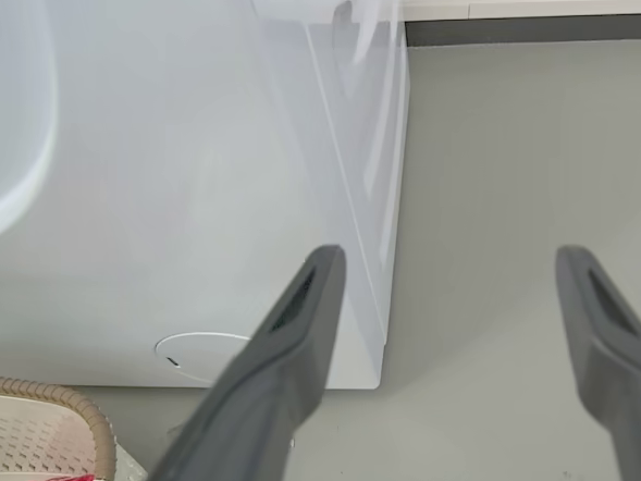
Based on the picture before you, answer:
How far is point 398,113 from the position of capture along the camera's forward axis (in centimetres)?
64.5

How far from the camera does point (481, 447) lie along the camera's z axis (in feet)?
1.518

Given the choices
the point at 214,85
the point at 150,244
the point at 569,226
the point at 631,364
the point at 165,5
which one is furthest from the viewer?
the point at 569,226

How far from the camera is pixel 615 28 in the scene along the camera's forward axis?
751mm

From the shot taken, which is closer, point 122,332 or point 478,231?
point 122,332

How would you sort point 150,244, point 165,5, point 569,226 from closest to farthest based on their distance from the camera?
point 165,5, point 150,244, point 569,226

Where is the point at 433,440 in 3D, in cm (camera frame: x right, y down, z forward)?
(10.1, 18.0, 47.9)

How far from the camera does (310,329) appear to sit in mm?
93

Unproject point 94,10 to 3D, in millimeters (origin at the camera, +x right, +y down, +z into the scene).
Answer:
(-85, -88, 225)

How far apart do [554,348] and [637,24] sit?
56.0cm

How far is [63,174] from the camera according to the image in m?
0.309

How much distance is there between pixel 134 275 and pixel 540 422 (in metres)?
0.353

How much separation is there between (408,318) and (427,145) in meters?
0.269

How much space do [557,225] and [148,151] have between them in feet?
1.529

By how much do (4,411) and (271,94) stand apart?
0.354 metres

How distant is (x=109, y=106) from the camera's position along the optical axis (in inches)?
10.42

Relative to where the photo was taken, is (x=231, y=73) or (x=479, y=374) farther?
(x=479, y=374)

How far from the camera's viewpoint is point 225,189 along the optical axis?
299 millimetres

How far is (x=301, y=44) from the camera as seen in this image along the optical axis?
10.90 inches

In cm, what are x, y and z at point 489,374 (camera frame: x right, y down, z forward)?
(16.0, 13.0, 50.1)

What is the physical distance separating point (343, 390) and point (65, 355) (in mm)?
238

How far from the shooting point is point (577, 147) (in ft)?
2.143

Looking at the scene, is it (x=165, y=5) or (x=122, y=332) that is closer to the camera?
(x=165, y=5)
